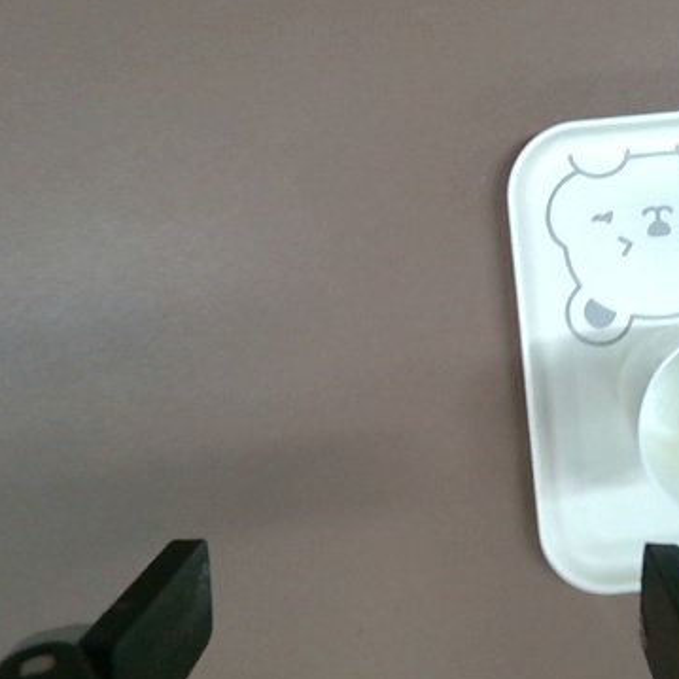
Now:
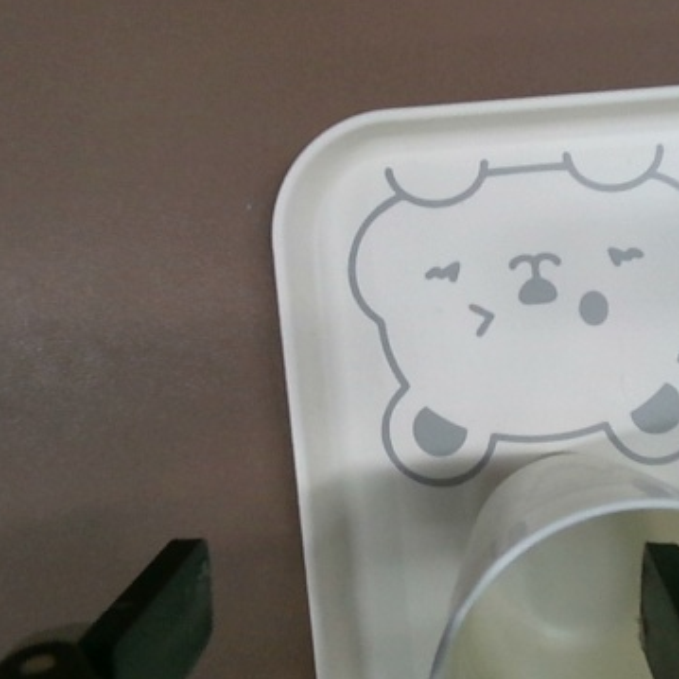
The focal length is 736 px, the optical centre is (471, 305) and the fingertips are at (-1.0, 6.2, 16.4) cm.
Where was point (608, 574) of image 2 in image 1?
out of view
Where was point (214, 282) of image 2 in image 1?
[464, 223]
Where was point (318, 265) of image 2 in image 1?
[529, 214]
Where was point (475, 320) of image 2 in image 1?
[621, 246]
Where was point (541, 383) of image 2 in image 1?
[661, 284]
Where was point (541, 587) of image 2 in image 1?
[663, 406]
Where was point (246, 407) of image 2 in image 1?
[484, 301]
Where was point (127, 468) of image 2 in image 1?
[414, 340]
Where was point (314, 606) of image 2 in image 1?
[531, 420]
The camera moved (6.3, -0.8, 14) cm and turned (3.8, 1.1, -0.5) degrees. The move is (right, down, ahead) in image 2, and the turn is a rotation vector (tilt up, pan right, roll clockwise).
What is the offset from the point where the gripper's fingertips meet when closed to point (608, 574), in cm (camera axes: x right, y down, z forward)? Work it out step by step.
Match in image 1: out of view, so can't triangulate
Depth ≈ 20.8 cm
Right of the camera = (x − centre x) × depth / focal length = (608 − 471) × 20.8 / 736 = 3.9 cm
Down from the camera = (y − centre y) × depth / focal length = (574 − 305) × 20.8 / 736 = 7.6 cm
From the fingertips = (right, down, depth) − fingertips = (3.9, 7.6, 20.8) − (-1.0, 6.2, 16.4) = (4.9, 1.4, 4.4) cm
Between the fingers? no
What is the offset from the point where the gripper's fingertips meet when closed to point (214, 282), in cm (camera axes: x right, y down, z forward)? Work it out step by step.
Match in image 1: (464, 223)
Lens distortion: small
With the camera's turn undone = (464, 223) rotated by (-3.8, -1.1, 0.5) degrees = (450, 272)
Shift in x = 450 − 214 = 236 px
Pixels from centre = 450 − 471 = -21 px
Depth = (focal length × move right − pixels from centre × move ahead) / shift = (736 × 6.3 − (-21) × 14) / 236 = (4636.8 − (-294)) / 236 = 4930.8 / 236 = 20.9 cm
Right of the camera = (x − centre x) × depth / focal length = (214 − 471) × 20.9 / 736 = -7.3 cm
Down from the camera = (y − centre y) × depth / focal length = (282 − 305) × 20.9 / 736 = -0.7 cm
From the fingertips = (right, down, depth) − fingertips = (-7.3, -0.7, 20.9) − (-1.0, 6.2, 16.4) = (-6.3, -6.9, 4.5) cm
Between the fingers? no
